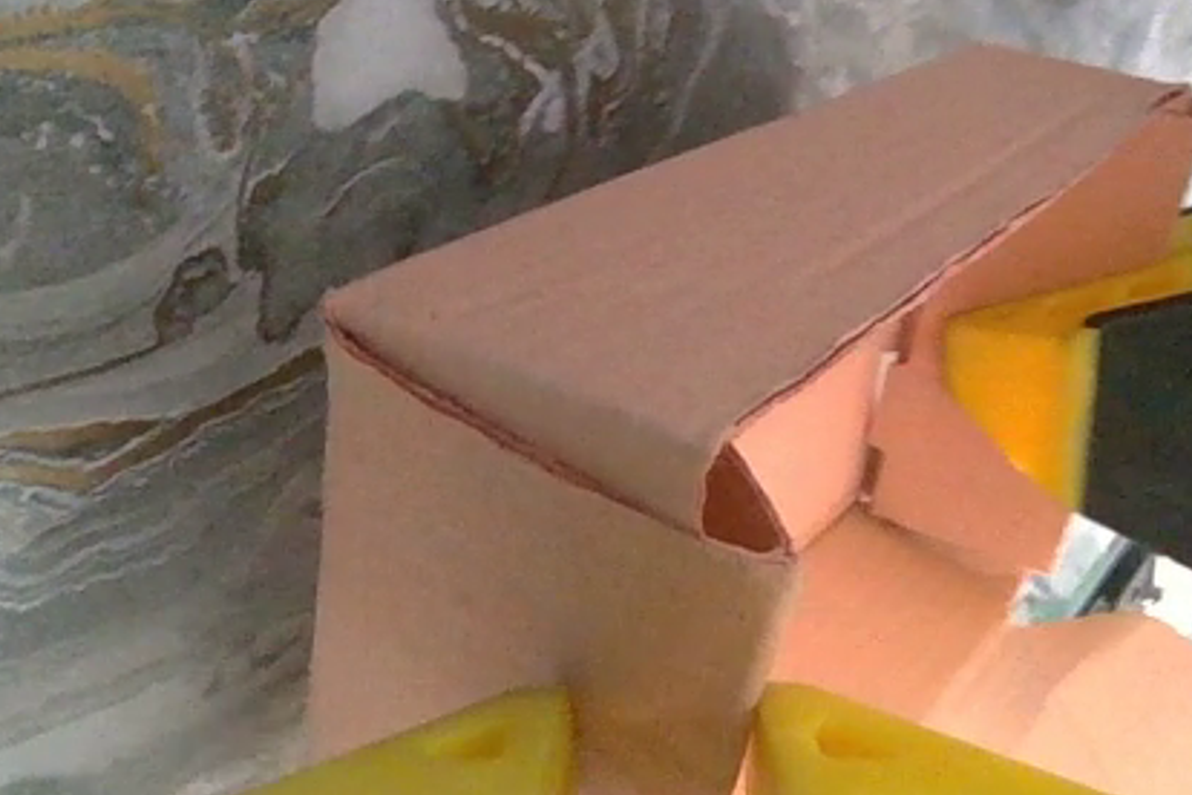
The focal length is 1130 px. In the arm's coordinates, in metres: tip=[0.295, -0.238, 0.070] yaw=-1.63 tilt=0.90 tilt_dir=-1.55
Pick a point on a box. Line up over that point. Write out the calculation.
Box: at (655, 355)
Spot straight below the gripper: (654, 749)
Offset right in the image ≈ 0.005 m
Offset up in the image ≈ 0.033 m
Image right, in the arm's axes = (cos(yaw), sin(yaw)) = (cos(-1.63), sin(-1.63)) = (-0.059, -0.998)
Image up, in the arm's axes = (-sin(yaw), cos(yaw)) = (0.998, -0.059)
Move = offset right * image right + offset up * image up = 0.005 * (-0.059, -0.998) + 0.033 * (0.998, -0.059) = (0.033, -0.007) m
New position = tip + move = (0.295, -0.238) + (0.033, -0.007) = (0.328, -0.245) m
Length of the move = sqrt(0.033^2 + (-0.007)^2) = 0.034 m
Lined up already (within 0.02 m)? 0.034 >= 0.02, so no
